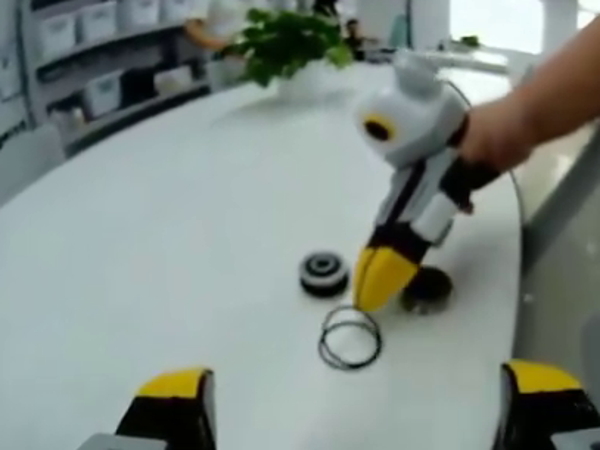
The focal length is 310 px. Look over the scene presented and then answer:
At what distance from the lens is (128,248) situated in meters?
0.366

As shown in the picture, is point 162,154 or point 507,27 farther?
point 507,27

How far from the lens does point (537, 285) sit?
252 millimetres

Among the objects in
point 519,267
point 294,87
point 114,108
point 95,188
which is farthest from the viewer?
point 114,108

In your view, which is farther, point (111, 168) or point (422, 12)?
point (422, 12)

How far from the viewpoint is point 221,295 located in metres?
0.280

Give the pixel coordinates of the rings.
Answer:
[351,338]

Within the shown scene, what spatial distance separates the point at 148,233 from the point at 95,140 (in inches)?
90.12

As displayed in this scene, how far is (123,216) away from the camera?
44.4 centimetres

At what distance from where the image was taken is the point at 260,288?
0.283 meters

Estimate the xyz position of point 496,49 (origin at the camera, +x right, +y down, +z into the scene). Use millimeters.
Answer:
(2822, -2693, 3481)

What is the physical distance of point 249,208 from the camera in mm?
403

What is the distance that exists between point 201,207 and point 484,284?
1.190 feet

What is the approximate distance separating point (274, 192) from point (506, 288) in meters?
0.311

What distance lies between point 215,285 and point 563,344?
1.054 ft

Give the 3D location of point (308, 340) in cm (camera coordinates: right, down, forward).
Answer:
(0.5, 8.8, 22.9)

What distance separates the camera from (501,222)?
310 millimetres

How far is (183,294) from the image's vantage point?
287 mm
